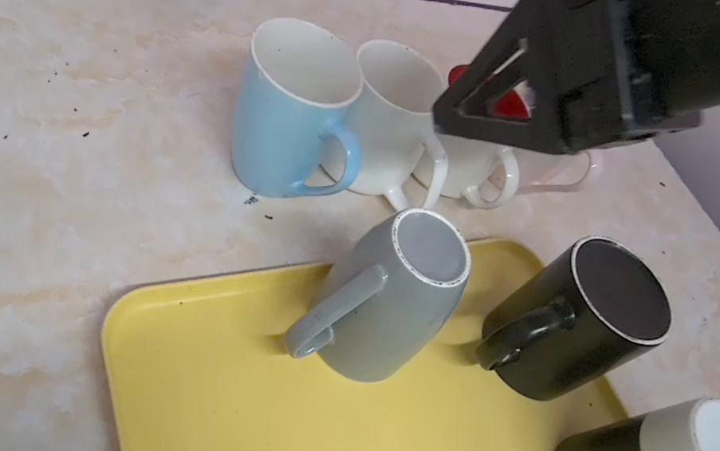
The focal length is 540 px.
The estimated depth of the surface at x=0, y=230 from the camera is 31.5 centimetres.
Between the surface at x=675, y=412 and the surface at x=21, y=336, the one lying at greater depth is the surface at x=675, y=412.
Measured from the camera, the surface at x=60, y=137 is 37.5 centimetres away.
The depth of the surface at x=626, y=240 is 60.8 centimetres.
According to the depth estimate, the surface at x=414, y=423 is 36.8 centimetres from the camera.
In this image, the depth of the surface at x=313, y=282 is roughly 39.8 centimetres.
